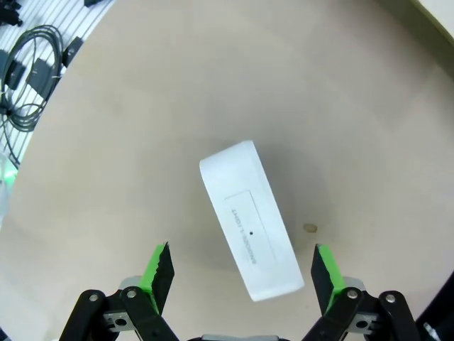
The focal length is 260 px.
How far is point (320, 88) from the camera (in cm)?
25.1
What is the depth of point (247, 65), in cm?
25.5
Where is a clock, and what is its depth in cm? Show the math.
Position in the image: (249, 220)
Edges: (223, 233), (279, 212)
Apparent size = √((279 - 223)² + (233 - 212)²) = 60 px
Actual size ≈ 4.7 cm
Distance = focal length · actual size / apparent size = 260 · 4.7 / 60 = 20.4 cm
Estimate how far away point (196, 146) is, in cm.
26.5
